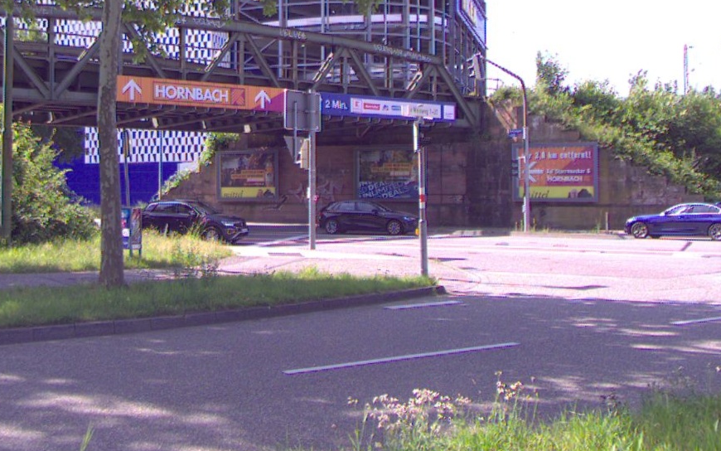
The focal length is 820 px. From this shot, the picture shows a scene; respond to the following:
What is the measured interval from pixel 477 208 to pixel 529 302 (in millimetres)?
31845

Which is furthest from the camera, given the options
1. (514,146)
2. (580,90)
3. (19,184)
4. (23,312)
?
(580,90)

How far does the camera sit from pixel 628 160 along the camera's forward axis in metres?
42.5

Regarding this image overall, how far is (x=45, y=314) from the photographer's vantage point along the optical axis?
9.13 meters

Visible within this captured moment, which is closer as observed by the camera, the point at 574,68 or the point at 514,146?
the point at 514,146

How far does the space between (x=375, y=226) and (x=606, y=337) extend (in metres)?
25.9

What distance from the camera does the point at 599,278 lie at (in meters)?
16.9

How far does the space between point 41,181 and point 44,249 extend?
21.2 ft

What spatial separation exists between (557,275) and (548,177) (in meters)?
26.2

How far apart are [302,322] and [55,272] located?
22.1 ft

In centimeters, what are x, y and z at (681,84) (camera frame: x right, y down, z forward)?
(1644, -723, 4634)

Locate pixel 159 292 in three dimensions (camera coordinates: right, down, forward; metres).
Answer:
(-2.68, 0.86, 10.66)

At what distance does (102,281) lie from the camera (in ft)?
36.9

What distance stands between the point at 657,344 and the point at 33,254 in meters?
12.2

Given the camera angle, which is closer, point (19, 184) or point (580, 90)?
point (19, 184)

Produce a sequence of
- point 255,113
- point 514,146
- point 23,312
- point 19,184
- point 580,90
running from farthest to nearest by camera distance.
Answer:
point 580,90 > point 514,146 > point 255,113 > point 19,184 > point 23,312

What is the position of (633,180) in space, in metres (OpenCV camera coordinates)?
(12.82, -2.16, 42.44)

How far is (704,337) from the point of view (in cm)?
959

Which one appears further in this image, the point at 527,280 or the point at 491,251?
the point at 491,251

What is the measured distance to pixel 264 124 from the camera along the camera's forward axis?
47.3 m

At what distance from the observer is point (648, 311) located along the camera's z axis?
1171 cm

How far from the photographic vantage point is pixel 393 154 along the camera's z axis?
4495 cm

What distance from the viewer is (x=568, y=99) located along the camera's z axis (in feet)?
151
